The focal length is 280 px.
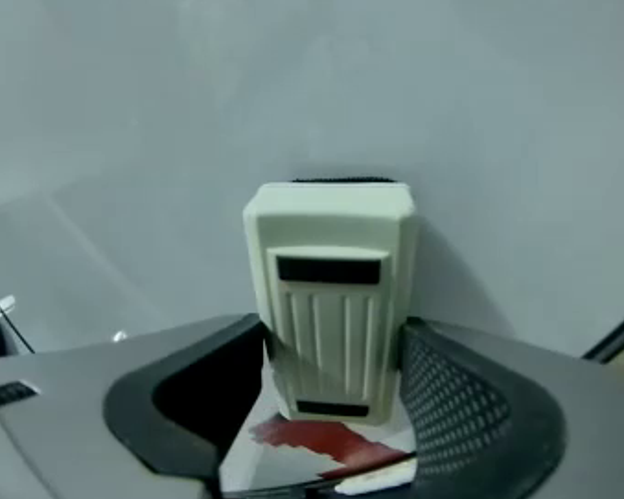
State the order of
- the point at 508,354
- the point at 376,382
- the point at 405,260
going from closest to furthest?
the point at 508,354
the point at 405,260
the point at 376,382

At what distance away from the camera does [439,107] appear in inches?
3.22

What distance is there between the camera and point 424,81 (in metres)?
0.079

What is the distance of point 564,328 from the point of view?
0.108 metres

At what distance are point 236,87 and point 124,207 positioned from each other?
107mm

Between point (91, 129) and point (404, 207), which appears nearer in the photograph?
point (404, 207)

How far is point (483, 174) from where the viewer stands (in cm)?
8.9

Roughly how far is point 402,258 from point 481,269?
0.046 meters

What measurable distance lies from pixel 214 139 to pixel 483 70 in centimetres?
11.1

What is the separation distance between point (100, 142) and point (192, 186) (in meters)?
0.072

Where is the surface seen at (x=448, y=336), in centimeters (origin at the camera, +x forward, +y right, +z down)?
(8.9, 4.5, 3.1)

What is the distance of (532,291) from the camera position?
0.105 meters

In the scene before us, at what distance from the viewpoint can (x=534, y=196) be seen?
0.282 feet

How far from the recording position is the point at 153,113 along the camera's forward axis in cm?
11.5

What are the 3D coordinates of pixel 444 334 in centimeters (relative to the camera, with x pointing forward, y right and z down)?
(9.0, 4.4, 3.0)

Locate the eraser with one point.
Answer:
(328, 291)

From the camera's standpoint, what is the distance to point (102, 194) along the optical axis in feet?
0.505

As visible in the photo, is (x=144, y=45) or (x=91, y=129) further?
(x=91, y=129)
